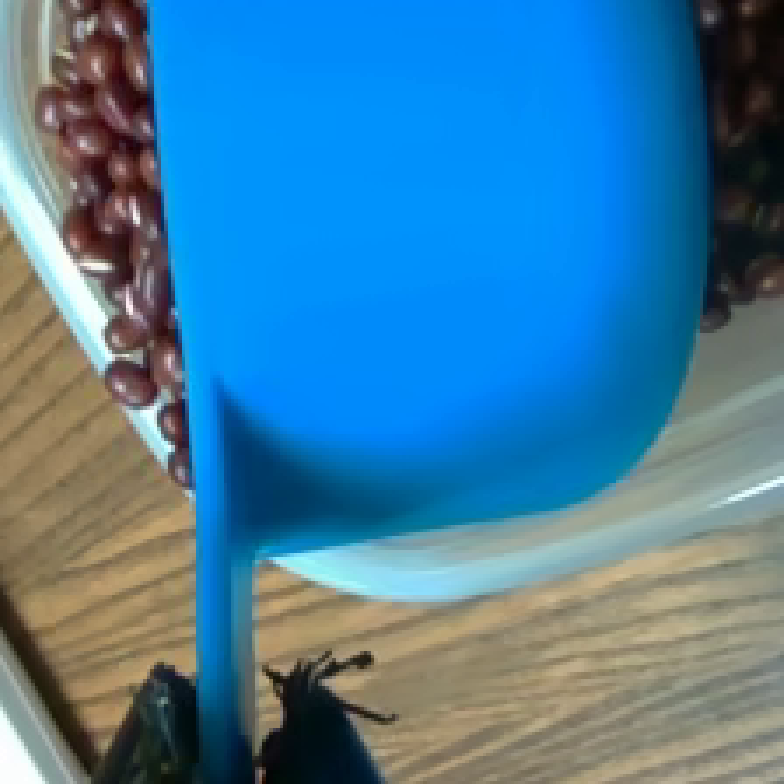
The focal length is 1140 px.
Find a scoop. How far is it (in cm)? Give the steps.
Position in the image: (432, 117)
Edges: (187, 370), (694, 334)
Span in pixels = sqrt((694 - 187)**2 + (370 - 334)**2) = 508 px
Actual span ~ 4.4 cm
Depth = focal length * actual span / span in pixels = 1140 * 4.4 / 508 = 9.9 cm
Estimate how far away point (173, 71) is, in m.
0.090
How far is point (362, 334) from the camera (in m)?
0.091
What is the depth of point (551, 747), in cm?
23.2
